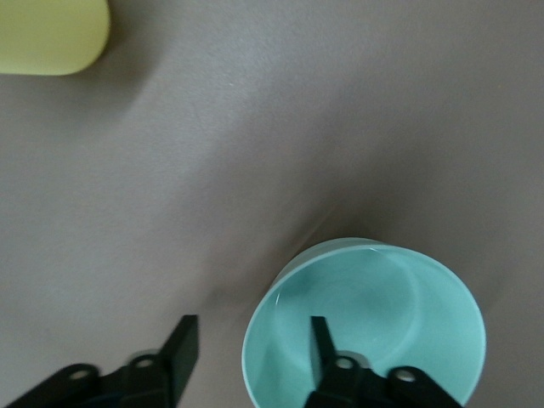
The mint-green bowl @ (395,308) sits 3.6 inches from the gripper's fingertips.
